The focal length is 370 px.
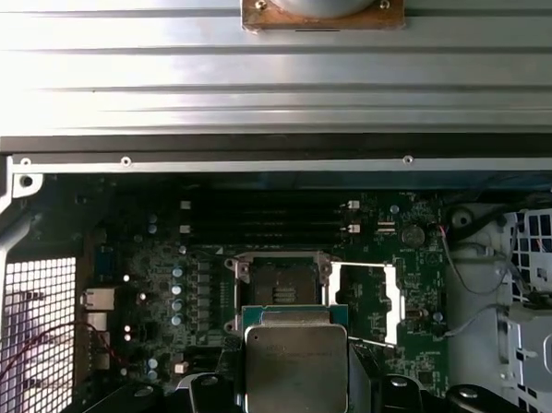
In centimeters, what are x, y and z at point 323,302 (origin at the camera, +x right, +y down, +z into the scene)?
(4.0, 8.2, 30.8)

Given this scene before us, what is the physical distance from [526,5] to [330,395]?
41.7cm

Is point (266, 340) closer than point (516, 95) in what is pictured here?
Yes

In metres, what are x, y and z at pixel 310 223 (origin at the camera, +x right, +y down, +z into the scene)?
(0.030, 0.015, 0.321)

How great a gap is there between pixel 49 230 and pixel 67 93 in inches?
7.54

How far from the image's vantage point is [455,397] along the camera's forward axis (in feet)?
0.326

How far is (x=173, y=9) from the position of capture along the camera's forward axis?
0.359 metres

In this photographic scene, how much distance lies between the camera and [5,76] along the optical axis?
354mm

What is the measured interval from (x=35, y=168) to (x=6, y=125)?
0.234m

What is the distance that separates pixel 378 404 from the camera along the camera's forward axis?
98 mm

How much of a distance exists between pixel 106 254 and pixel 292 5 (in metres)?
0.285

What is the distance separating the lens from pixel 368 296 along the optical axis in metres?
0.319

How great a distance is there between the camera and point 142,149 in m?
0.178

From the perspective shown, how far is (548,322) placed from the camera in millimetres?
238

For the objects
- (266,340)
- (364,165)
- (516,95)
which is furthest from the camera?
(516,95)

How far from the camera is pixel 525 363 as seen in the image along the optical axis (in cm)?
23.6

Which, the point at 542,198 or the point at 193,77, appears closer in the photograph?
the point at 542,198
